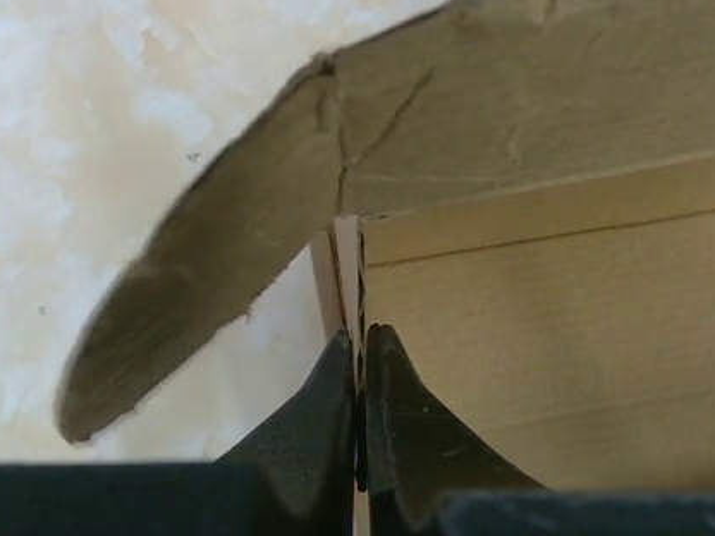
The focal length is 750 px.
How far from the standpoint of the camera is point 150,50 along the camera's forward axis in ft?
0.78

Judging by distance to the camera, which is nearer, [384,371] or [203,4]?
[384,371]

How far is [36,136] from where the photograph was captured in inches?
8.99

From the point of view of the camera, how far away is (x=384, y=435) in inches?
3.61

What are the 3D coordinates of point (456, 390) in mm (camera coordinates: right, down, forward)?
(29, 36, 218)

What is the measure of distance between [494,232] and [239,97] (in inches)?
3.61

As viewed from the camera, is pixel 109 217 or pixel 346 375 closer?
pixel 346 375

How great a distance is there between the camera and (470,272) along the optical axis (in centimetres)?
22.3

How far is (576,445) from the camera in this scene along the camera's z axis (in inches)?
8.54

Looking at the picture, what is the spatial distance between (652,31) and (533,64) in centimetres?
1.4

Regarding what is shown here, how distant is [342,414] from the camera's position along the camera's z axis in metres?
0.10

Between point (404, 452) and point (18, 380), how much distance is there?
0.16 meters

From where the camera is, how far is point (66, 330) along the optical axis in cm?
21.7

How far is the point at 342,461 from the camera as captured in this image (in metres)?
0.09

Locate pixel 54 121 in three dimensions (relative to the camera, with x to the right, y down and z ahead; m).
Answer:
(-0.094, -0.046, 0.230)

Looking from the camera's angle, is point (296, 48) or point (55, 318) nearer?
point (55, 318)

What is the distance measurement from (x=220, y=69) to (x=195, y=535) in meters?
0.22

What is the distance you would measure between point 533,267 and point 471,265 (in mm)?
19

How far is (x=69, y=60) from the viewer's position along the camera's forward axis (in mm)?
235

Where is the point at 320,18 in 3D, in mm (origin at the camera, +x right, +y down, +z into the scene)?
(-12, -84, 246)

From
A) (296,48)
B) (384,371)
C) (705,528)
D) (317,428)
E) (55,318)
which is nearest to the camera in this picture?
(705,528)

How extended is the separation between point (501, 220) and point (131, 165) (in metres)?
0.11

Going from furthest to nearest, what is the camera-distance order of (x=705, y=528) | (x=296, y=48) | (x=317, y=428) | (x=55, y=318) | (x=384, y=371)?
1. (x=296, y=48)
2. (x=55, y=318)
3. (x=384, y=371)
4. (x=317, y=428)
5. (x=705, y=528)
